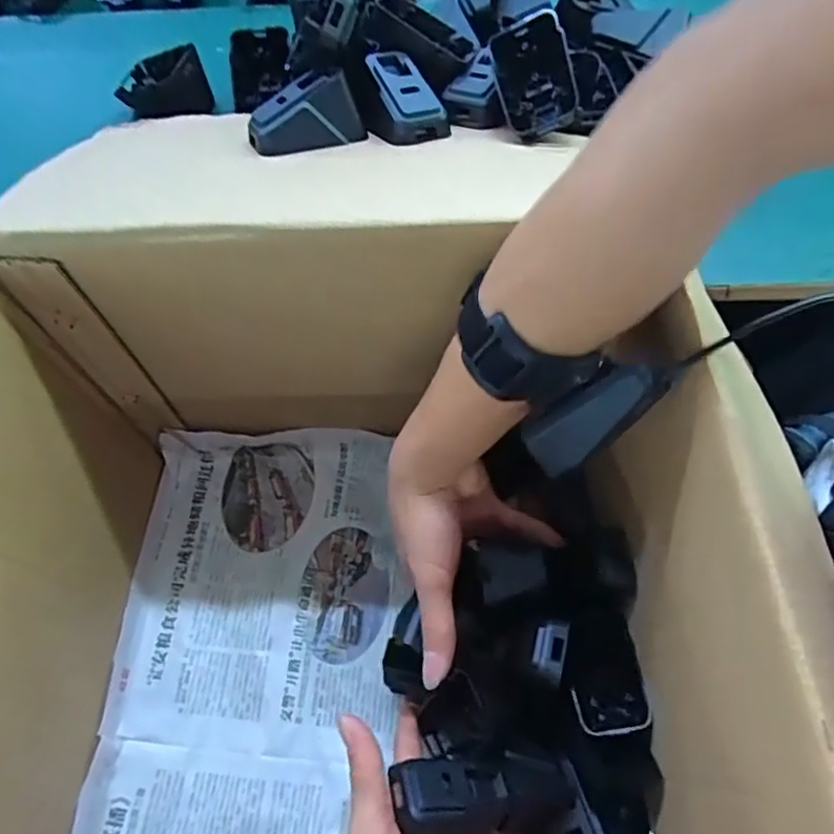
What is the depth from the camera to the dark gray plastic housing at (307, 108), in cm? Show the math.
Edge pixels: (248, 124), (356, 106)
True size across the view ≈ 6.6 cm
Apparent size = √((356 - 248)² + (124 - 106)²) = 109 px
Focal length ≈ 630 px
Depth = focal length × true size / apparent size = 630 × 6.6 / 109 = 38.1 cm
